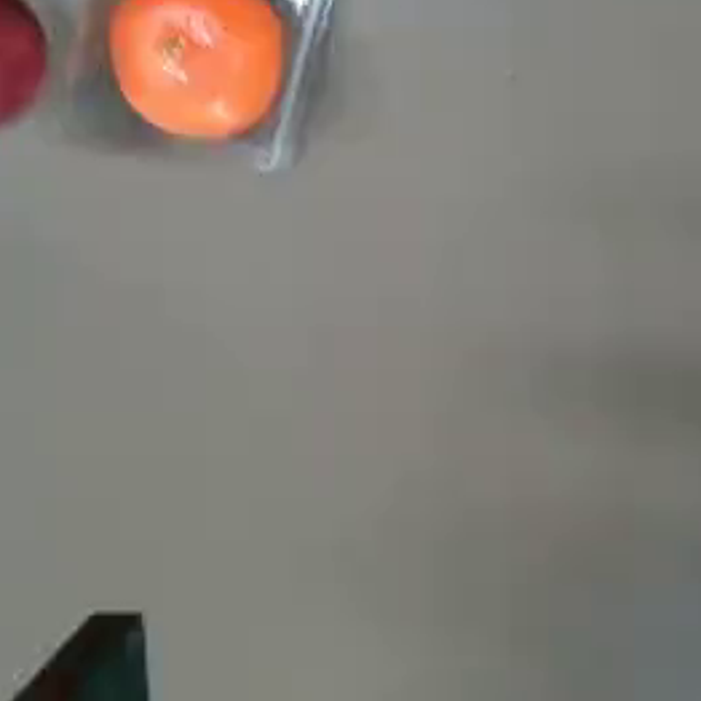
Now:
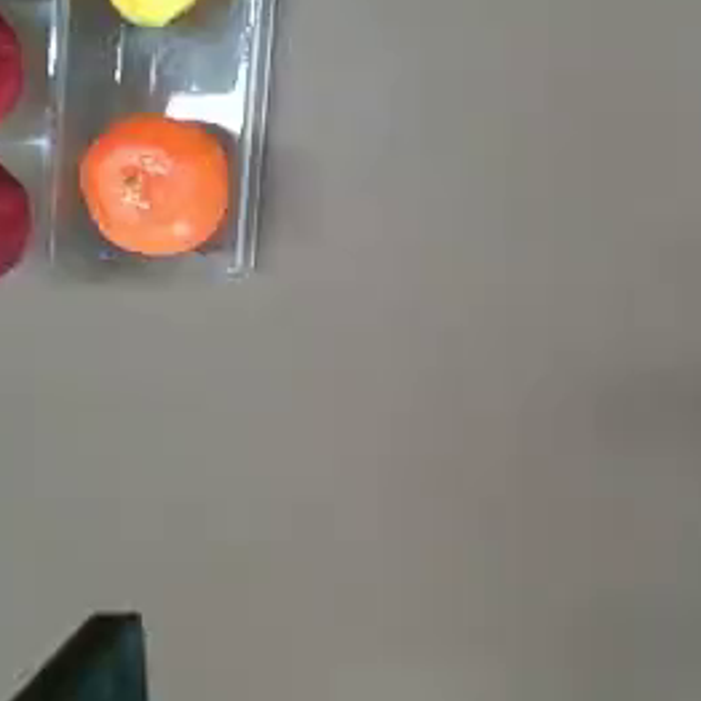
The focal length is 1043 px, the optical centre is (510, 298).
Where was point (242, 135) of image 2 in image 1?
[305, 11]
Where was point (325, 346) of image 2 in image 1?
[356, 270]
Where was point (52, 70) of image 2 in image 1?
out of view
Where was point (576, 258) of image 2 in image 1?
[657, 223]
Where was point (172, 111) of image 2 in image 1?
out of view
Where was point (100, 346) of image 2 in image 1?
[100, 223]
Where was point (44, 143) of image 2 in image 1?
out of view
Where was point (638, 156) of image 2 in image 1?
out of view
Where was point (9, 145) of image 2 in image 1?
out of view
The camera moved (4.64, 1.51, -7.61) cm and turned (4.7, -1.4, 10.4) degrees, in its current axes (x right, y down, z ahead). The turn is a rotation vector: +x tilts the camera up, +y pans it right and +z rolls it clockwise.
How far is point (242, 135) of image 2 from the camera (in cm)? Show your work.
In image 1: (305, 11)
Lens distortion: small
Without the rotation = (305, 11) rotated by (-4.7, 1.4, -10.4) degrees = (295, 140)
Shift in x = 295 - 242 = 53 px
Pixels from centre = 295 - 510 = -215 px
Depth = (focal length * move right - pixels from centre * move ahead) / shift = (1043 * 4.64 - (-215) * (-7.61)) / 53 = (4839.52 - 1636.15) / 53 = 3203.37 / 53 = 60.4 cm
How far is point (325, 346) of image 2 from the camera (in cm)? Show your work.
In image 1: (356, 270)
Lens distortion: small
Without the rotation = (356, 270) rotated by (-4.7, 1.4, -10.4) degrees = (387, 381)
Shift in x = 387 - 325 = 62 px
Pixels from centre = 387 - 510 = -123 px
Depth = (focal length * move right - pixels from centre * move ahead) / shift = (1043 * 4.64 - (-123) * (-7.61)) / 62 = (4839.52 - 936.03) / 62 = 3903.49 / 62 = 63.0 cm
